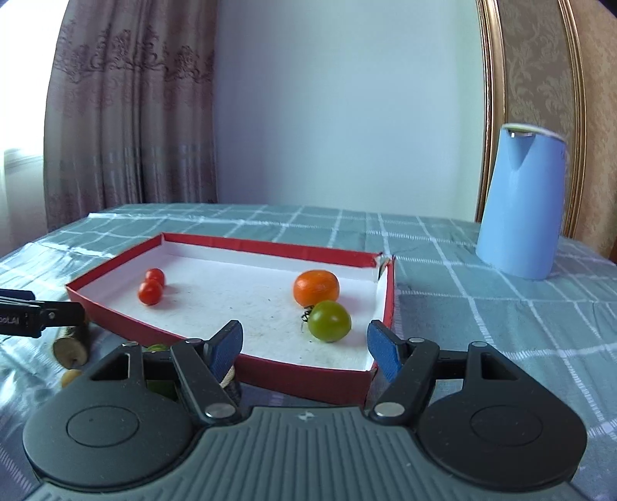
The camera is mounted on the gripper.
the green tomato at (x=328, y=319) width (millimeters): 33
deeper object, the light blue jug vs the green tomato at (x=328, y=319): light blue jug
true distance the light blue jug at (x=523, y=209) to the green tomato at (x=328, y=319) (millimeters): 337
